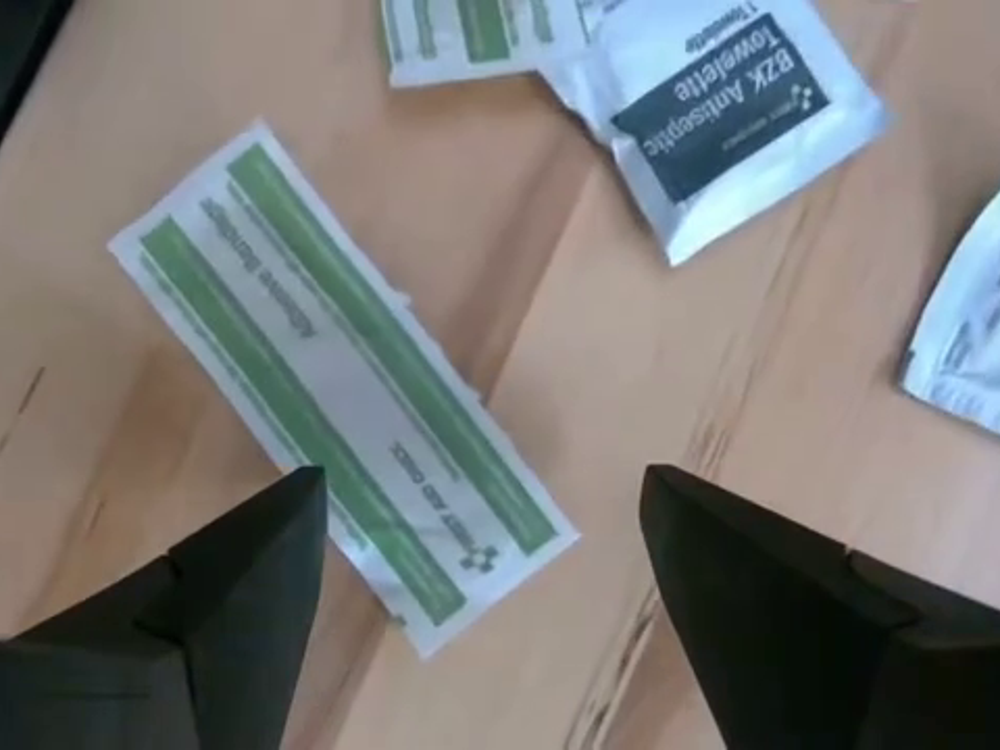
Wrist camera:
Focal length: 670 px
Input: Say someone nudges the long green-and-white bandage strip straight away from the middle of the picture. Would it slide right or left?
Output: Left.
Input: Cropping steadily from the right border, which object starts losing pixels first: the long green-and-white bandage strip or the white towelette packet at (742,105)?
Output: The white towelette packet.
Input: Starting a slow downward pan at the top of the picture, which would a viewer see before the other: the long green-and-white bandage strip or the white towelette packet at (742,105)?
Output: The white towelette packet.
Input: Which direction, left or right, do you sweep the white towelette packet at (742,105) to get it closer to the gripper, as the camera sees it?
Output: Left.
